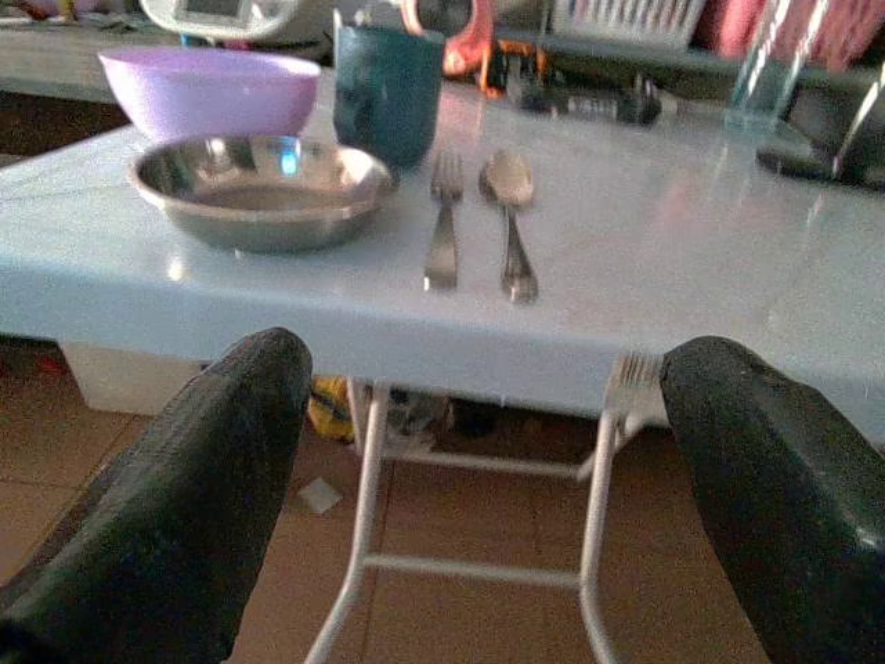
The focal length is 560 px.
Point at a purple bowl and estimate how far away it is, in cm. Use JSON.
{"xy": [180, 93], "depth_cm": 31.7}
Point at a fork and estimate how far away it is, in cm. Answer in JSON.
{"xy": [447, 180], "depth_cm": 38.9}
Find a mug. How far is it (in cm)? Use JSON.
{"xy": [389, 69], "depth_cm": 35.5}
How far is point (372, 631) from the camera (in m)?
0.771
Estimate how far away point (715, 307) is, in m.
0.274
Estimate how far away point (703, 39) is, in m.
0.825
